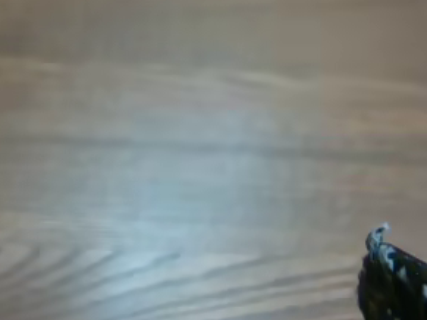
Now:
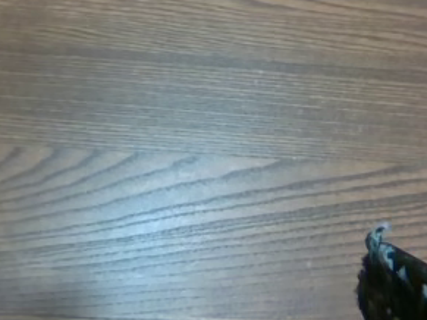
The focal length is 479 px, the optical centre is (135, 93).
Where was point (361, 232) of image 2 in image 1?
out of view
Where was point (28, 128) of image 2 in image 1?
[7, 225]
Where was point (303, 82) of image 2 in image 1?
[289, 169]
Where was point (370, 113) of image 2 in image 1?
[358, 202]
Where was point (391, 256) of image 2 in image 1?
on the gripper
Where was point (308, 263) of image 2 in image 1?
out of view
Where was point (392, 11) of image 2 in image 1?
[383, 87]
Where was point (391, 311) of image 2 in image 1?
on the gripper
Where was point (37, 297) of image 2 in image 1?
out of view
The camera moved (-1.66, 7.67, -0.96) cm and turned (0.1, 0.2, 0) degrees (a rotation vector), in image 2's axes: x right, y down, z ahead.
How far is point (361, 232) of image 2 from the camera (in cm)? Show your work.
Same point in image 1: out of view, so can't triangulate
Estimated depth ≈ 37.7 cm
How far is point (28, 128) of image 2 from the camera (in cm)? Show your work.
Same point in image 1: (7, 225)
Lens distortion: small
Corrected for the turn = (7, 225) rotated by (-0.1, -0.2, 0) degrees = (5, 226)
Disparity in y = 226 - 128 = 98 px
Pixels from centre = 226 - 93 = 133 px
Depth = (focal length × move down - pixels from centre × move ahead) / disparity = (479 × 7.67 - 133 × (-0.96)) / 98 = (3673.93 - (-127.68)) / 98 = 3801.61 / 98 = 38.8 cm
